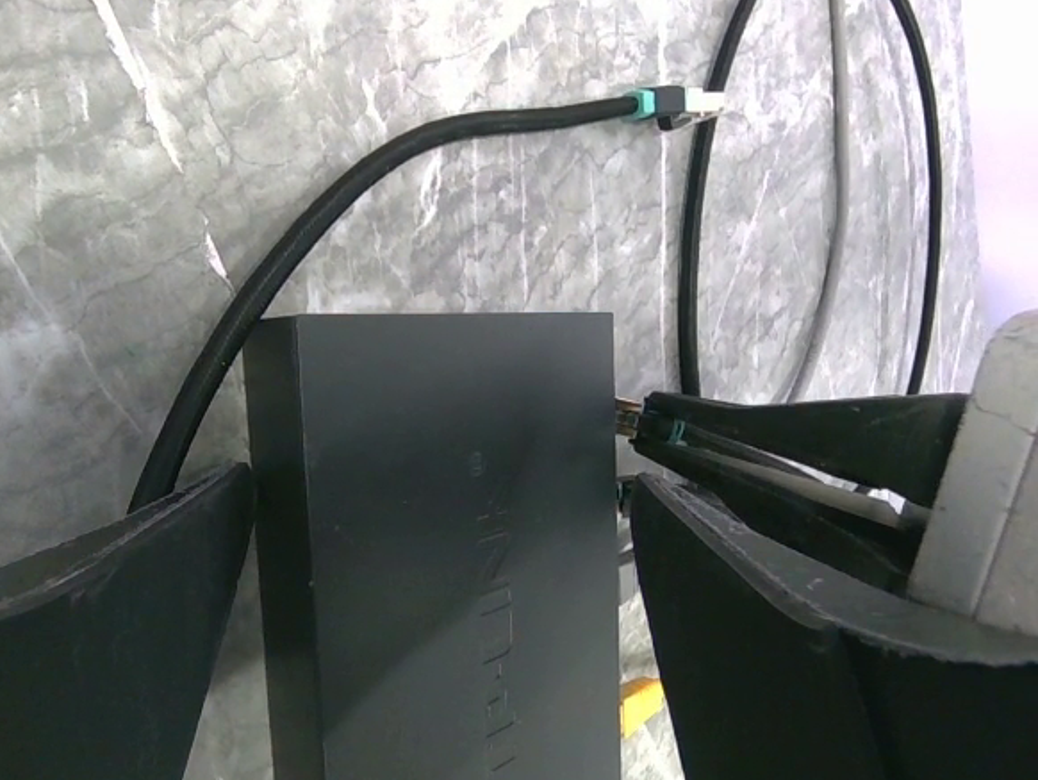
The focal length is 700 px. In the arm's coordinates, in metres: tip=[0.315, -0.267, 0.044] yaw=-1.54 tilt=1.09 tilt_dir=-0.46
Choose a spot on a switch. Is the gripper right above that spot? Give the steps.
Switch: at (450, 561)
Going straight down, the gripper lands at: (423, 485)
Error right in the image ≈ 0.008 m
Error up in the image ≈ -0.017 m
Image right, in the arm's axes = (cos(yaw), sin(yaw)) = (cos(-1.54), sin(-1.54)) = (0.031, -1.000)
Image up, in the arm's axes = (-sin(yaw), cos(yaw)) = (1.000, 0.031)
Move = error right × image right + error up × image up = 0.008 × (0.031, -1.000) + (-0.017) × (1.000, 0.031) = (-0.017, -0.009) m
New position = tip + move = (0.315, -0.267) + (-0.017, -0.009) = (0.298, -0.276) m
Distance to move = √((-0.017)² + (-0.009)²) = 0.019 m
Lined up (within 0.02 m)? 0.019 < 0.02, so yes
